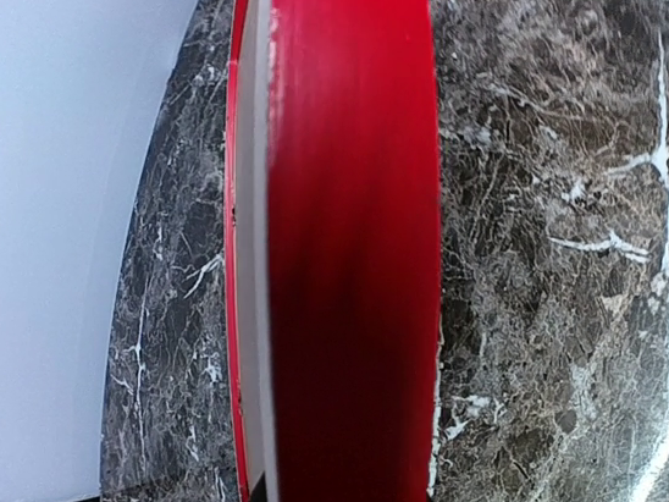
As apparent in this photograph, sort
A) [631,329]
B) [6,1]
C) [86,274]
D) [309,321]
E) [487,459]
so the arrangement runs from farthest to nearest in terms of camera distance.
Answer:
[86,274]
[6,1]
[487,459]
[631,329]
[309,321]

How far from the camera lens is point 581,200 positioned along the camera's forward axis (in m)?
0.249

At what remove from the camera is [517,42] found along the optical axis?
11.02 inches

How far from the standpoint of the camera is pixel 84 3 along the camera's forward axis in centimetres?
42.7

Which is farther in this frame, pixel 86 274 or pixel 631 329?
pixel 86 274

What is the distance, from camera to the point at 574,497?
22.4cm

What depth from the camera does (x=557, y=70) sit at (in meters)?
0.261

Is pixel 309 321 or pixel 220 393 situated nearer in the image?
pixel 309 321

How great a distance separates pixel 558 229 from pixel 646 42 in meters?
0.161

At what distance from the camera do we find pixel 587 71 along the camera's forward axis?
0.814 feet

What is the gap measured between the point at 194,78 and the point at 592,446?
0.580 m

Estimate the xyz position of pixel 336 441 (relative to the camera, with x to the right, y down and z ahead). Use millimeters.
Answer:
(0, 31, 63)

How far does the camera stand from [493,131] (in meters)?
0.288

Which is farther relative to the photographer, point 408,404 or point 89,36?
point 89,36

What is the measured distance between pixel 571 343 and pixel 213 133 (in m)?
0.424

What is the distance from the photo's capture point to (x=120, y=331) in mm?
549

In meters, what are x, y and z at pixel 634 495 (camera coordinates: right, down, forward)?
(0.205, 0.165, 0.200)

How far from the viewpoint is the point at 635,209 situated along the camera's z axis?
227mm

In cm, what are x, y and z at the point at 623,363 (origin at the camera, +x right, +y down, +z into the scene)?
(18.9, 7.3, 22.2)

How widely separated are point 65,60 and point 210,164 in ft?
0.864

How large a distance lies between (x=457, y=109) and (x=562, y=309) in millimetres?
169

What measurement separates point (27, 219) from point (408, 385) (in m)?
0.576

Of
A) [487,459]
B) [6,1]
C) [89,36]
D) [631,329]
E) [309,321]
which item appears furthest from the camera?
[89,36]
